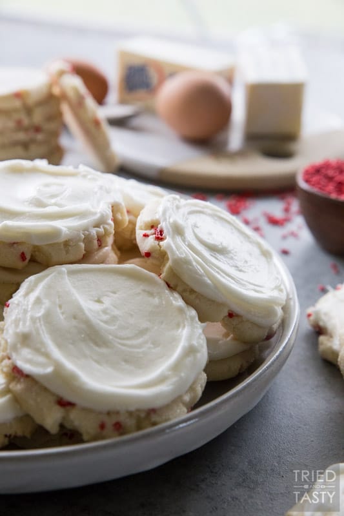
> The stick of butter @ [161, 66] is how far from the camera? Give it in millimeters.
668 millimeters
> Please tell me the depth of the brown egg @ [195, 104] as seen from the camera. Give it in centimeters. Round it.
61 centimeters
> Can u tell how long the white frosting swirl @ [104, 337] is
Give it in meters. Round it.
0.07 meters
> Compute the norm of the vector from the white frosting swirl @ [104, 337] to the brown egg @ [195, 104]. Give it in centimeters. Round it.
29 centimeters
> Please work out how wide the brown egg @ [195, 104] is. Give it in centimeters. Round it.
4 centimeters
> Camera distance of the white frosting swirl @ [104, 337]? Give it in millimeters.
355 millimeters
